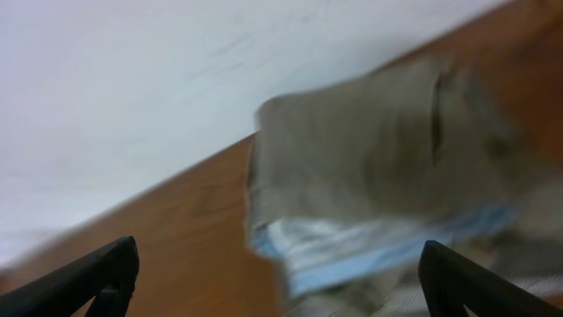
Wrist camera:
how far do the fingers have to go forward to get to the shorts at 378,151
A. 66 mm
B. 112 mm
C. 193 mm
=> C
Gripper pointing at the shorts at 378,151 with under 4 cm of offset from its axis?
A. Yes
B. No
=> B
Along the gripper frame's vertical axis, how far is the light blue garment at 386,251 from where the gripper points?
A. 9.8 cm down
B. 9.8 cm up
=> A
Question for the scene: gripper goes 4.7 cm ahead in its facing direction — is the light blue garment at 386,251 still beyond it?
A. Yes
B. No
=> A
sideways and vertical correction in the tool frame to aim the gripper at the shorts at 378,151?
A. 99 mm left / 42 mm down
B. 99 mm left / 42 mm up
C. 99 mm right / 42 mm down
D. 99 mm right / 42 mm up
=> C
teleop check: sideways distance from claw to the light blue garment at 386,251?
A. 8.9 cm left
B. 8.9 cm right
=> B
